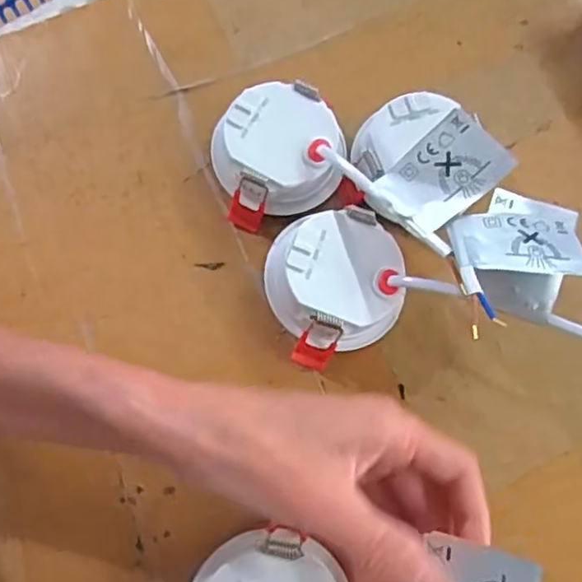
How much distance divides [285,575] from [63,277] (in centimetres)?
19.6

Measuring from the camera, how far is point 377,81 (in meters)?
0.397

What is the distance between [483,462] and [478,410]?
0.083ft

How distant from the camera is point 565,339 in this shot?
327 mm

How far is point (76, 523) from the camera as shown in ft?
1.019

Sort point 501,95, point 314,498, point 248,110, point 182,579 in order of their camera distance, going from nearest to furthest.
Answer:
point 314,498 → point 182,579 → point 248,110 → point 501,95

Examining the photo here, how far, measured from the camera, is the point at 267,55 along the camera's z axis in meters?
0.400

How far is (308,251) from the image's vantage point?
317mm

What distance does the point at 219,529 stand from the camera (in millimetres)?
306

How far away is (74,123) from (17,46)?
0.075 metres

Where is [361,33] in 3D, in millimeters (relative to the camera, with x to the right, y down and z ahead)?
(43, -155, 403)

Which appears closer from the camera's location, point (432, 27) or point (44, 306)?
point (44, 306)

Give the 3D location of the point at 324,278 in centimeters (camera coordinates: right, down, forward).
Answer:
(1.6, -0.6, 31.5)

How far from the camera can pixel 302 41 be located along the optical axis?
0.400 meters

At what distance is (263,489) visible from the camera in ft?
0.744

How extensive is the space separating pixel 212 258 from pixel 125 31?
0.520 feet

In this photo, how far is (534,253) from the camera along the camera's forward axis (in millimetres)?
275

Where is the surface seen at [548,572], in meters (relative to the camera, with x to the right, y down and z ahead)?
(0.119, 0.130, 0.290)

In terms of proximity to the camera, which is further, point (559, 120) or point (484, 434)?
point (559, 120)

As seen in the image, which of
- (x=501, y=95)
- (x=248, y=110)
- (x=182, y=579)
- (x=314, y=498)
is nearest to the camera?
(x=314, y=498)

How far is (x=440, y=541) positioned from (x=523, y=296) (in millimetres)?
116

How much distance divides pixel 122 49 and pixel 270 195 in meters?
0.141

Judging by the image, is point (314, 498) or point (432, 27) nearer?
point (314, 498)
